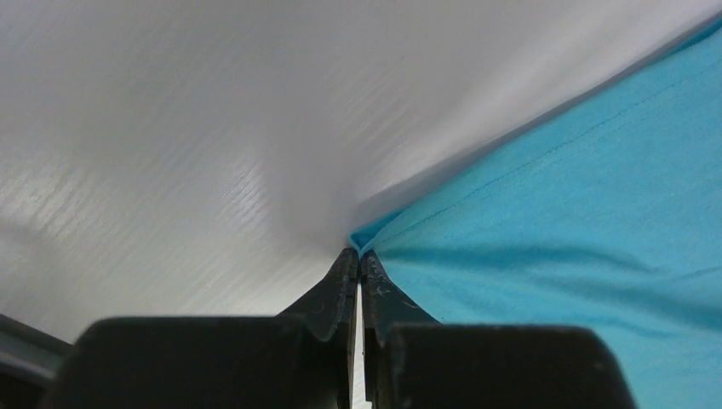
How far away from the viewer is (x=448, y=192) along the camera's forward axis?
141mm

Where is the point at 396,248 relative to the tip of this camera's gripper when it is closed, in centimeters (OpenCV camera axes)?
(1.6, -0.2, 0.1)

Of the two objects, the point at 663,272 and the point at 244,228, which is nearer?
the point at 244,228

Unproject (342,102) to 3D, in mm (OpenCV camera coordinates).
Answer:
(-7, -35, 120)

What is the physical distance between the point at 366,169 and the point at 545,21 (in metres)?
0.074

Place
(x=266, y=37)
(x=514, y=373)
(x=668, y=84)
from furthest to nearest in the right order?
(x=668, y=84) → (x=266, y=37) → (x=514, y=373)

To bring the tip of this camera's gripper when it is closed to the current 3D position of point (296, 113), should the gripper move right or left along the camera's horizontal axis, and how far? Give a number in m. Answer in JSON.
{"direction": "left", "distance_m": 0.019}

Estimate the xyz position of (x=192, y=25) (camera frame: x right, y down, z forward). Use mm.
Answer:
(-49, -52, 104)

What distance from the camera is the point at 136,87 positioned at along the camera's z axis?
0.110 m

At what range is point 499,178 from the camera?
14.0 centimetres

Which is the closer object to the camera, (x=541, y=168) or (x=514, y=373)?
(x=514, y=373)

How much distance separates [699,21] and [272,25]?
13.8 centimetres

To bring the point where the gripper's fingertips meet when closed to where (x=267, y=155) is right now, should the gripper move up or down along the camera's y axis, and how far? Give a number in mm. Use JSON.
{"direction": "up", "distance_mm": 37}

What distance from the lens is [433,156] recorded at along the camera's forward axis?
0.133 m

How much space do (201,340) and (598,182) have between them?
0.158 metres

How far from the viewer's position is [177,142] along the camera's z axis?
0.393ft

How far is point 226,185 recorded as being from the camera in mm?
129

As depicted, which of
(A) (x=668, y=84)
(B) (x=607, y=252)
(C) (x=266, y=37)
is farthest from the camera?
(B) (x=607, y=252)

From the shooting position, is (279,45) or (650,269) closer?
(279,45)

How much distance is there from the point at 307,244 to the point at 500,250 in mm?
81

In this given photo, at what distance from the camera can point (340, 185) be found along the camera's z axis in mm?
134

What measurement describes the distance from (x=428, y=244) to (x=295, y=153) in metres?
0.065

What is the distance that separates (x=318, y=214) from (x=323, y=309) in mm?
61

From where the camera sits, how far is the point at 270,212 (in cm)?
13.7

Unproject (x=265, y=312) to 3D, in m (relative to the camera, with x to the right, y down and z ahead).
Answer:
(-0.043, 0.046, 0.161)

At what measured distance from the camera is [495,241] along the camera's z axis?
0.500 feet

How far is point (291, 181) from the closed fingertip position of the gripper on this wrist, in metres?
0.041
